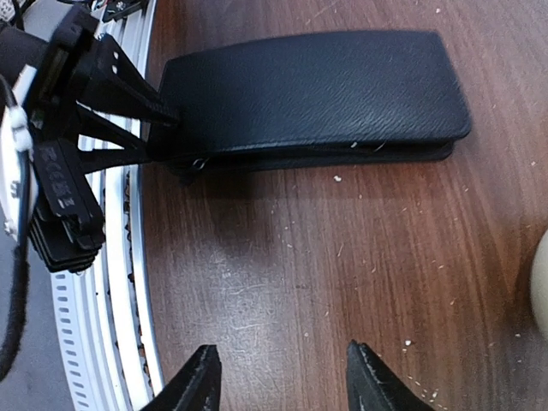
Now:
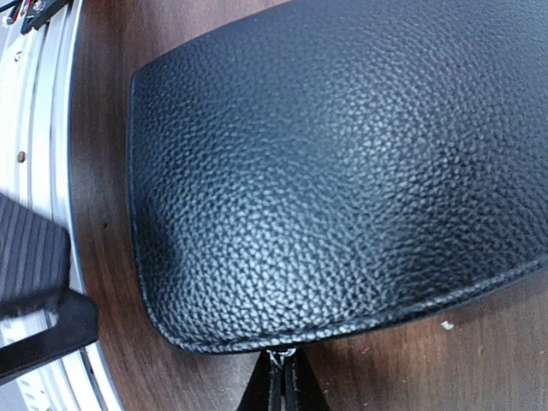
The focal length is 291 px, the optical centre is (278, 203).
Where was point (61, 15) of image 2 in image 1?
[136, 16]
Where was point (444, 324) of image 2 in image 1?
[336, 177]
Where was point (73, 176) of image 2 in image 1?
hidden
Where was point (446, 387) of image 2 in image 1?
[340, 216]
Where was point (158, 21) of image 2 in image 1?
[208, 33]
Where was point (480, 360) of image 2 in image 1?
[360, 202]
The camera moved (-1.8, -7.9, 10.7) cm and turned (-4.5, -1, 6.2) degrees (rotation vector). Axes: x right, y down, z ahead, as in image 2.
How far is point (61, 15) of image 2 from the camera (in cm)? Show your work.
Match in image 1: (136, 16)
Lens distortion: too large to triangulate
Estimated depth ~ 15.3 cm
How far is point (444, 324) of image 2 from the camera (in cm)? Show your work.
Match in image 1: (336, 177)
Lens distortion: too large to triangulate
Estimated depth ~ 8.4 cm
